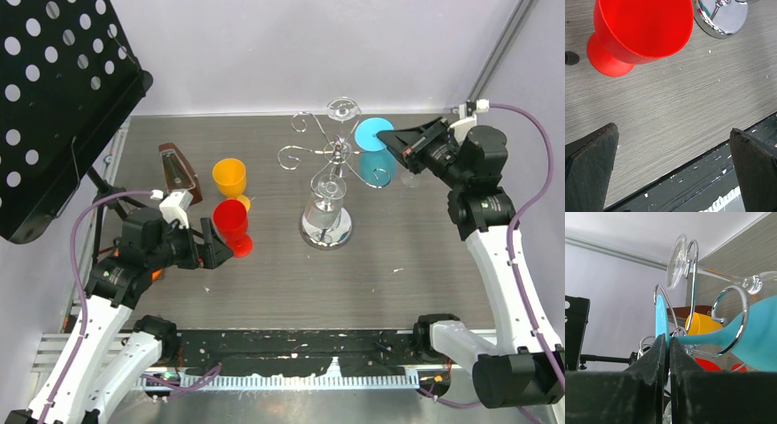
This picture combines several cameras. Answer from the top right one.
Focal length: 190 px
The left/right displacement of the red goblet located at (641, 31) relative to the tool tip is 4.0 centimetres to the left.
Along the tool axis, the red goblet located at (641, 31) sits beyond the tool tip by 13.0 centimetres.
